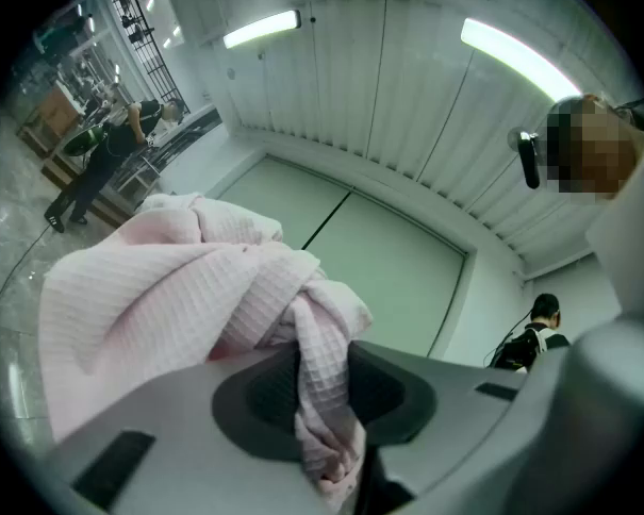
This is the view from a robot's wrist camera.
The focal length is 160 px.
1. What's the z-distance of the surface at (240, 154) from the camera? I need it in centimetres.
It's about 229.5 cm away.
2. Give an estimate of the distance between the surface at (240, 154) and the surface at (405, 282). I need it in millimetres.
Estimated: 3098 mm.
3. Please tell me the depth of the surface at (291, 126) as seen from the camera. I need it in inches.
I'd estimate 81.9 in.
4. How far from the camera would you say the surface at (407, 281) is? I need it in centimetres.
That's 157.4 cm.
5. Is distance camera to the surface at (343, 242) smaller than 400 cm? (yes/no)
yes
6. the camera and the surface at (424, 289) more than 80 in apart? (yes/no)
no
